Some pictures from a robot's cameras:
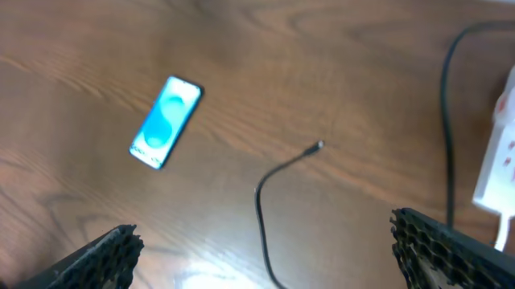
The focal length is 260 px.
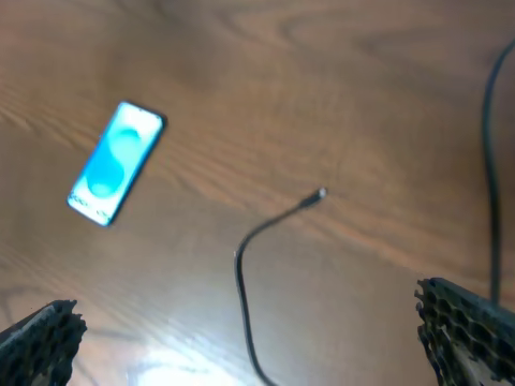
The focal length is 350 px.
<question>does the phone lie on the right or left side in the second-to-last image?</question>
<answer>left</answer>
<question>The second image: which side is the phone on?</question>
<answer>left</answer>
